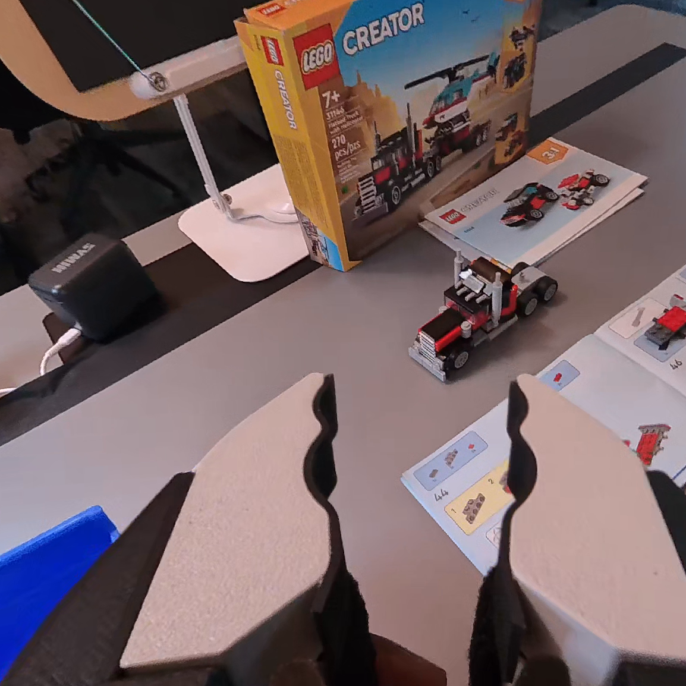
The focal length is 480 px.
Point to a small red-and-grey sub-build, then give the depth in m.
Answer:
(672, 320), 0.342 m

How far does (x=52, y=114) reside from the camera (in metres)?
1.761

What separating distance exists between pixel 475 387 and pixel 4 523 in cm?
34.8

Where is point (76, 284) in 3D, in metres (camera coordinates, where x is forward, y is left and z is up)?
(0.445, 0.207, 0.038)

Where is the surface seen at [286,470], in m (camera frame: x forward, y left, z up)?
(0.092, 0.010, -0.025)

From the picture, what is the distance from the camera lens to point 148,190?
7.041ft

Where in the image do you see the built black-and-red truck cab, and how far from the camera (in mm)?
(481,317), 352 mm

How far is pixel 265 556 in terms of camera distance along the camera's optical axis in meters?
0.073

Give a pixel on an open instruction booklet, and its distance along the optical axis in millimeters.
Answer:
[650, 375], 324 millimeters

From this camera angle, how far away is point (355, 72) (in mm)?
382

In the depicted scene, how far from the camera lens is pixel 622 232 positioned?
1.433 ft

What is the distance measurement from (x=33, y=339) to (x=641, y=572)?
54.2cm

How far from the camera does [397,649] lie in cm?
23.9

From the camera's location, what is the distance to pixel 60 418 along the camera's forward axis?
0.423m

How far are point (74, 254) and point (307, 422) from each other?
423 mm

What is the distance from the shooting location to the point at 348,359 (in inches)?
15.82
